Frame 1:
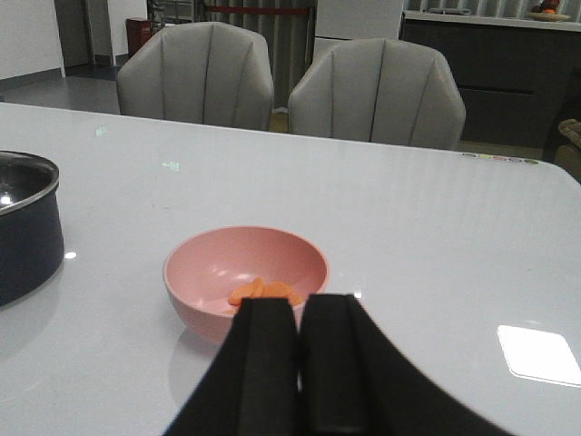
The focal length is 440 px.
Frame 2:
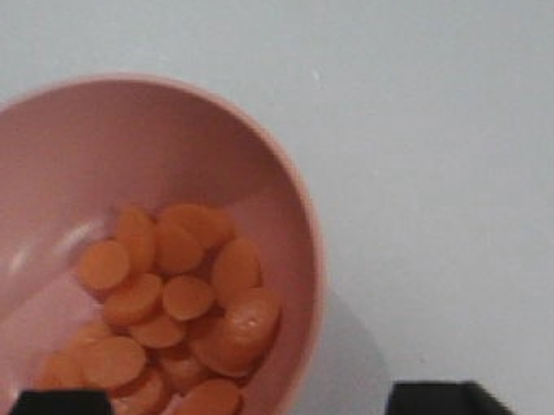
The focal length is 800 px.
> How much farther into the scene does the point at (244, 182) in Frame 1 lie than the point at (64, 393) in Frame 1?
0.368m.
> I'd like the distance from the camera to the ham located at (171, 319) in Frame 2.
0.273m.
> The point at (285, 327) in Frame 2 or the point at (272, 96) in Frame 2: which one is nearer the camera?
The point at (285, 327) in Frame 2.
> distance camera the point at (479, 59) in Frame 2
0.320m.
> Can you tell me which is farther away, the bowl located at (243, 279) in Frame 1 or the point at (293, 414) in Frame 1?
The bowl located at (243, 279) in Frame 1.
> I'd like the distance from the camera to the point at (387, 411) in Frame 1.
0.073m.
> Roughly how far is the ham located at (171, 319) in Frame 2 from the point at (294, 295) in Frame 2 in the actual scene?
0.046m.
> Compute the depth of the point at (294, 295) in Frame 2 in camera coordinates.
0.257m.
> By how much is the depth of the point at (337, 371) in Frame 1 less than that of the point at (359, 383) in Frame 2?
0.183m.
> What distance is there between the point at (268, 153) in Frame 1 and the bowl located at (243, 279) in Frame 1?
0.416m.
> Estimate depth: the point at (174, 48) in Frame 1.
1.350m.
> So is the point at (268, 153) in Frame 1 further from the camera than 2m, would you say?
No.
